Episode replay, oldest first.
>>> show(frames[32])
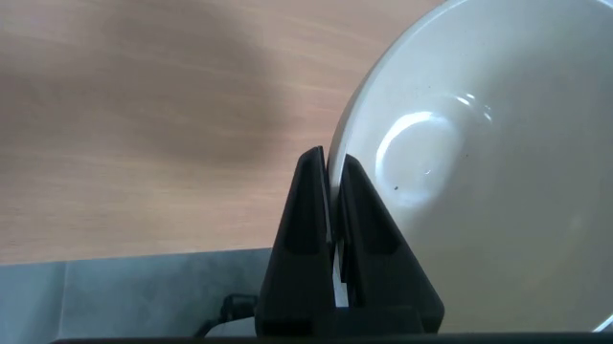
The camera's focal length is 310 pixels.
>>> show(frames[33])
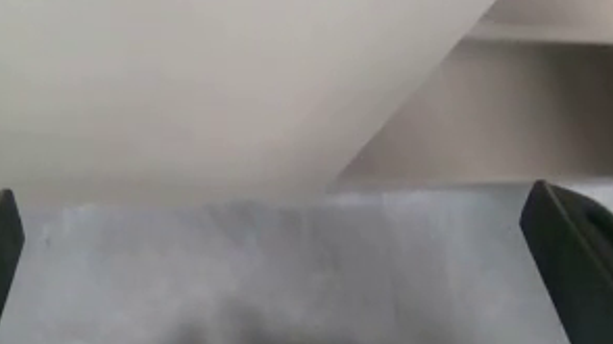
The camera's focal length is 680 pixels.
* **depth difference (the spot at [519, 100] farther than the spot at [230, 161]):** 23.7 cm
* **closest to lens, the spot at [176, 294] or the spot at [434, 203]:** the spot at [176, 294]
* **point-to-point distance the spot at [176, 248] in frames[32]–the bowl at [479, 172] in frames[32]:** 19.1 cm
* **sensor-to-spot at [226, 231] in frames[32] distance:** 22.0 cm
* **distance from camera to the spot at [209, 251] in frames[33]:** 81.5 cm
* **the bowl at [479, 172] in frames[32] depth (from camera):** 17.8 cm
